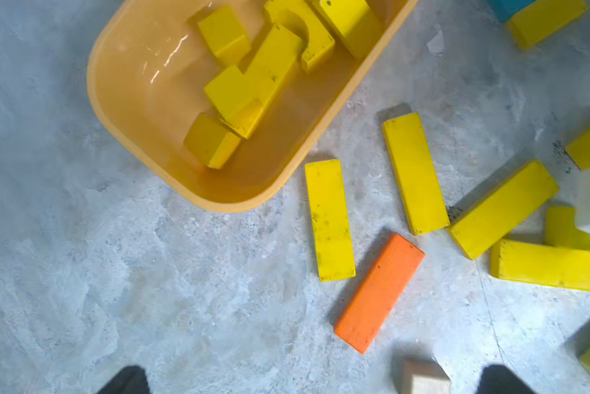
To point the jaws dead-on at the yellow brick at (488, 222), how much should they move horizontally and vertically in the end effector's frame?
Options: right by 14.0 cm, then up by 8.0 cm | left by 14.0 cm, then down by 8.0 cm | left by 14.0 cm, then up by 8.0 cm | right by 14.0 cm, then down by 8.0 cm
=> right by 14.0 cm, then down by 8.0 cm
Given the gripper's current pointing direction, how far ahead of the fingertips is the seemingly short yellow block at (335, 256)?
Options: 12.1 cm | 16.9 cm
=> 16.9 cm
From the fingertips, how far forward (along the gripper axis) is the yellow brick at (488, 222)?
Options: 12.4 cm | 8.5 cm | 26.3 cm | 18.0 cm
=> 18.0 cm
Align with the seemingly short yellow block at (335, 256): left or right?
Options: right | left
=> right
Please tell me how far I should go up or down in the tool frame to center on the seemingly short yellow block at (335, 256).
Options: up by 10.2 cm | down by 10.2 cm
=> down by 10.2 cm
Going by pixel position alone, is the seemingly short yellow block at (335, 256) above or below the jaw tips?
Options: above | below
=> above
